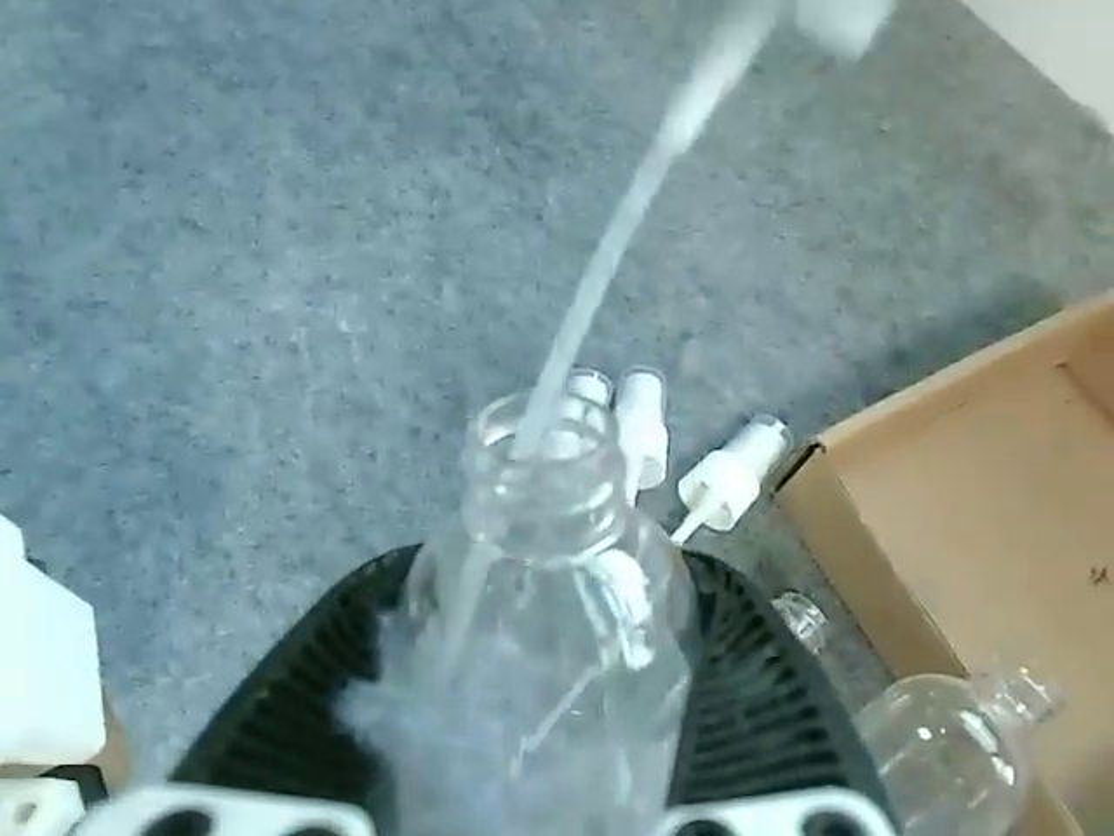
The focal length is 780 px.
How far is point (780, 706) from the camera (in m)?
0.091
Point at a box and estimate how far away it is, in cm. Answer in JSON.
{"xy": [952, 509], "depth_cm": 28.0}
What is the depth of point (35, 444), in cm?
24.6
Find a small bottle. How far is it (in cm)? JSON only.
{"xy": [806, 617], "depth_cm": 25.2}
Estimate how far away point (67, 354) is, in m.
0.262
